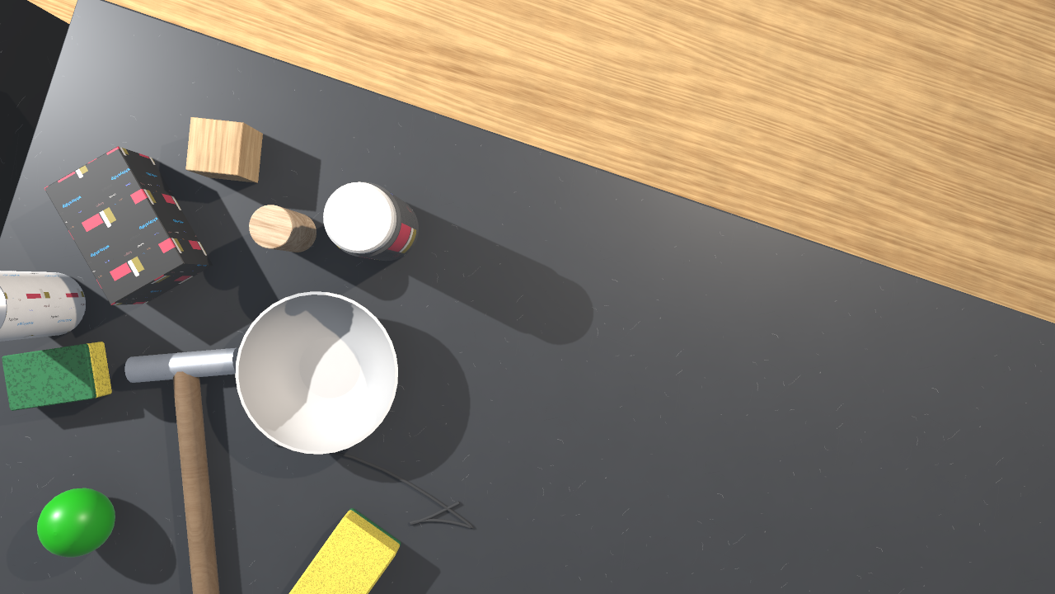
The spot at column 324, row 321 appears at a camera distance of 743 millimetres.
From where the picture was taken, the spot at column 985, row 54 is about 1459 millimetres away.
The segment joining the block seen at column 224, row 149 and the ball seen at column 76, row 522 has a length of 390 millimetres.
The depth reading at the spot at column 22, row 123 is 1052 millimetres.
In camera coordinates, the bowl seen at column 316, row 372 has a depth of 749 millimetres.
